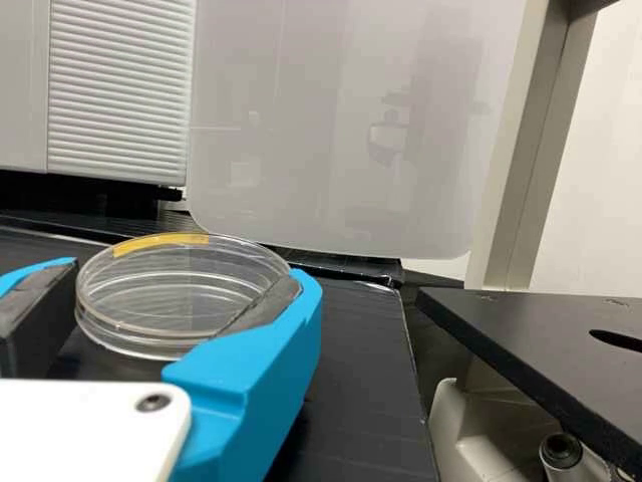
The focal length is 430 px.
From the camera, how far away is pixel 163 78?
33.8 centimetres

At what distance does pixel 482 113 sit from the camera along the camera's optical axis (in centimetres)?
28.8

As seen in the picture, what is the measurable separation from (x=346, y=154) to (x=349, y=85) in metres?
0.043

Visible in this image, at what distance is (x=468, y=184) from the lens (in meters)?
0.303

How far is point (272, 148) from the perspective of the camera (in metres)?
0.296

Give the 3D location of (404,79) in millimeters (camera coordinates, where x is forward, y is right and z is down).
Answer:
(284, 54, -104)

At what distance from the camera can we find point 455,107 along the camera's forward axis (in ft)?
0.940

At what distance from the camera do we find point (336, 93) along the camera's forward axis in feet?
0.933

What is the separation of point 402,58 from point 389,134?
47 millimetres

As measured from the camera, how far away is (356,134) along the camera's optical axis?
289mm

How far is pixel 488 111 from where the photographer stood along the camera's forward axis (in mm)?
287

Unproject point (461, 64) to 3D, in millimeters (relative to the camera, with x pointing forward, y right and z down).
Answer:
(278, 88, -110)
